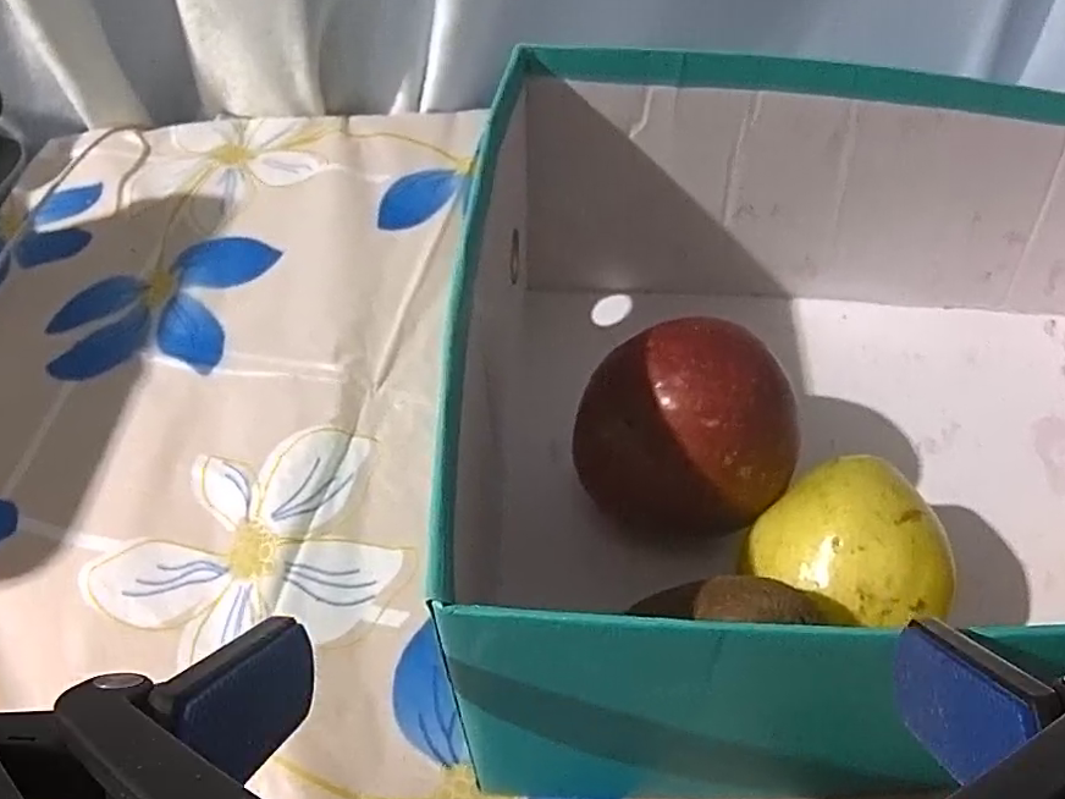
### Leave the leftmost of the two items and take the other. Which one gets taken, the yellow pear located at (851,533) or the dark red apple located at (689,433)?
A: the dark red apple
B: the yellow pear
B

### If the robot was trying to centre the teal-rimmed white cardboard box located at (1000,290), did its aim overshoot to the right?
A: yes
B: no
B

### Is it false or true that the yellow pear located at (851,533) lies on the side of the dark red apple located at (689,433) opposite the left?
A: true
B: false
A

